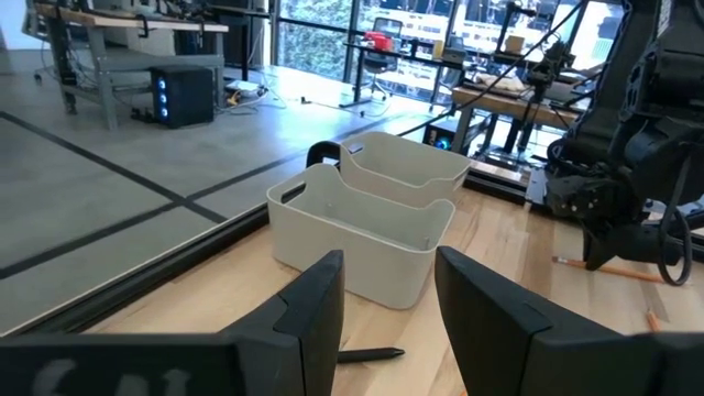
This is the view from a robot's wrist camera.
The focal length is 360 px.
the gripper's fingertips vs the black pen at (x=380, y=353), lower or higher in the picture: Higher.
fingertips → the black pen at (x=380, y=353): 23.4 centimeters.
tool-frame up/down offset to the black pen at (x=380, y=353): Down 17.8 centimeters.
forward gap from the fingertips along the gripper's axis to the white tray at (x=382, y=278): 21.1 centimeters.
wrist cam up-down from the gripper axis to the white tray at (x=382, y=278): Down 13.9 centimeters.
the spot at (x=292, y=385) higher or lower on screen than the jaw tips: Lower.
